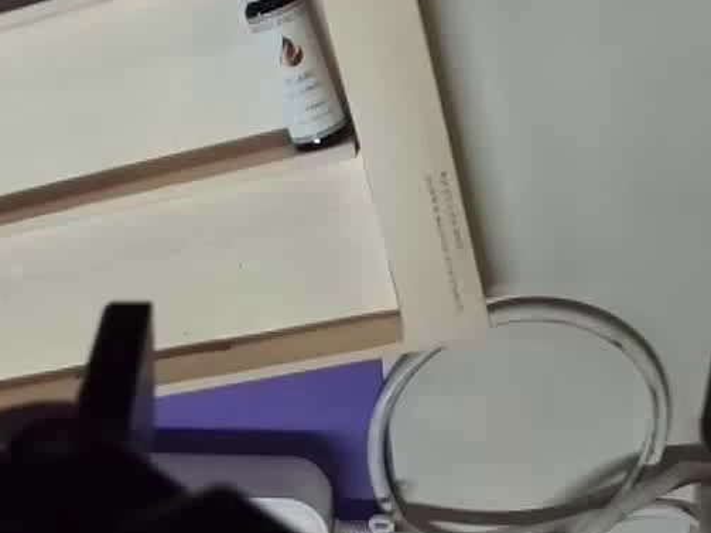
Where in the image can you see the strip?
(265, 481)

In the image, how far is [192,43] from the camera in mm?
434

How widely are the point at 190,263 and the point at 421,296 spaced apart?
107 mm

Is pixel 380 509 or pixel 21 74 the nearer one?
pixel 21 74

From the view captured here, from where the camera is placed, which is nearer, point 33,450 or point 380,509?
point 33,450

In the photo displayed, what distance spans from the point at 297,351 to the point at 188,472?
0.086 m

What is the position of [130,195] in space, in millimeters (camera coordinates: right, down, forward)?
(-100, -32, 454)

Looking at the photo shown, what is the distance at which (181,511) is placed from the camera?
0.312 feet

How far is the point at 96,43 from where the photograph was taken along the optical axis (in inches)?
17.11

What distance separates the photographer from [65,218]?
18.03 inches

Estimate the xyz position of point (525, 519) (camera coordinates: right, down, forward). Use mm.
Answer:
(82, 124, 527)

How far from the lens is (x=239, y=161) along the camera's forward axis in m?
0.450

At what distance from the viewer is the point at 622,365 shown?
1.618ft

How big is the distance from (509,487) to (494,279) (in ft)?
0.367

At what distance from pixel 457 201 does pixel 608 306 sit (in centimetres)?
9.4

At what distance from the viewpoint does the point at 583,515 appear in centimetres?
52.1

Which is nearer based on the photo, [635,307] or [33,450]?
[33,450]

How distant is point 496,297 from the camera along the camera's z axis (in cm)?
47.9
